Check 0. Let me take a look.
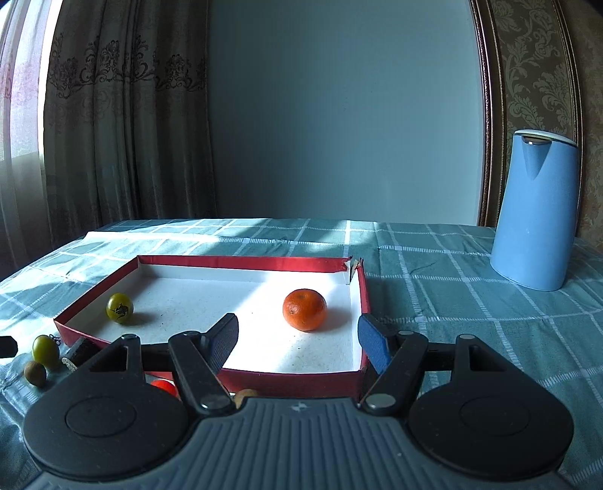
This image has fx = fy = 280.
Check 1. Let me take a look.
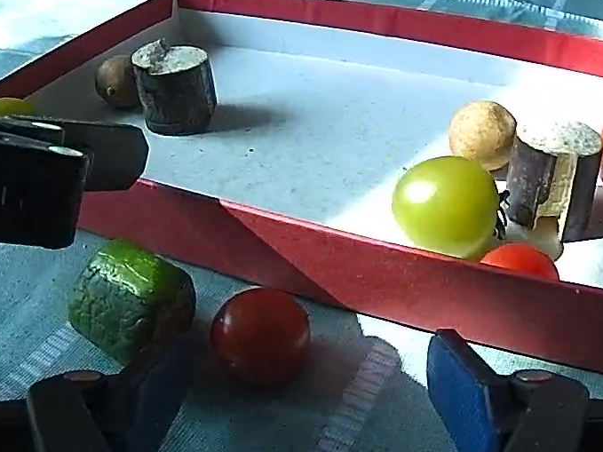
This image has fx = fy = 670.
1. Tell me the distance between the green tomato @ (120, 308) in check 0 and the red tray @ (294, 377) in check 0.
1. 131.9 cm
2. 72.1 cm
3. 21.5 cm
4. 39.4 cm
3
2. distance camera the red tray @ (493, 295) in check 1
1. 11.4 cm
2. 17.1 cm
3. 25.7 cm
2
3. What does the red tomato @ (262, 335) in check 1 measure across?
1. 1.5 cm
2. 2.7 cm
2
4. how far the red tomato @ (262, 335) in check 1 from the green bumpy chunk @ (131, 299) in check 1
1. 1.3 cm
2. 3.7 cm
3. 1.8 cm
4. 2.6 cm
2
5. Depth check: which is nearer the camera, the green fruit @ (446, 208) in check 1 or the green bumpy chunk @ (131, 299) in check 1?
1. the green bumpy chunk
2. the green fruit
1
